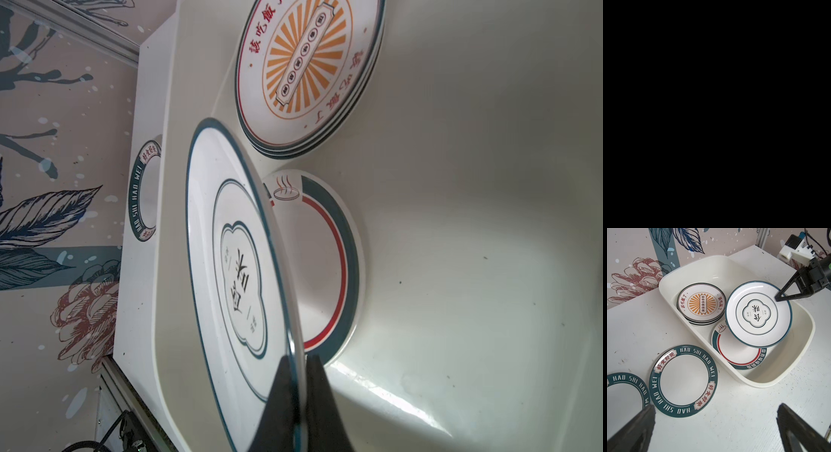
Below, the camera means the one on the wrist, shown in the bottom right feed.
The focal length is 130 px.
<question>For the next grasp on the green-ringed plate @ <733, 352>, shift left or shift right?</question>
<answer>right</answer>
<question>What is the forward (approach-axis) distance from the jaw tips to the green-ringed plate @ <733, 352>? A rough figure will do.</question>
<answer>approx. 27 cm</answer>
